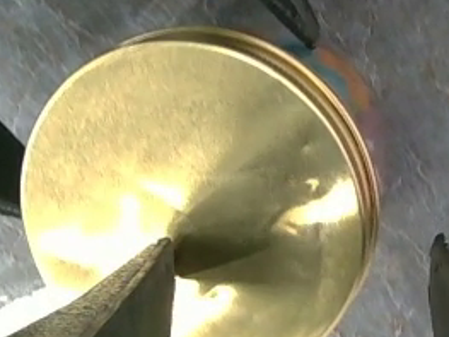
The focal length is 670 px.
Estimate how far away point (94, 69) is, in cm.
14.4
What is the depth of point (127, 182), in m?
0.149
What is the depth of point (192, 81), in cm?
14.1
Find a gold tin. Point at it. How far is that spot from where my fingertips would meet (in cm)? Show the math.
Where the fingertips would meet: at (302, 262), depth ≈ 14.9 cm
Gold tin: at (198, 137), depth ≈ 14.3 cm
Forward = object depth - fingertip depth = 14.3 - 14.9 = -0.6 cm
Right of the fingertips ≈ -2.2 cm
Down from the fingertips ≈ -2.7 cm
Distance = √(forward² + right² + down²) = √((-0.6)² + (-2.2)² + (-2.7)²) = 3.5 cm
